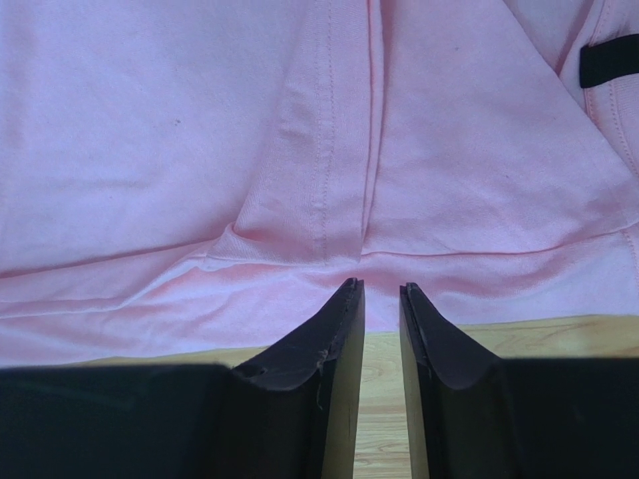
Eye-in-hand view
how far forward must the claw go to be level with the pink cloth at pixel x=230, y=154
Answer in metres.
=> 0.086 metres.
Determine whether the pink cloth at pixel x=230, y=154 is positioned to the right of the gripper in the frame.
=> No.
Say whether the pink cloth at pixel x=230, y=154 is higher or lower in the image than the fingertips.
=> Higher.
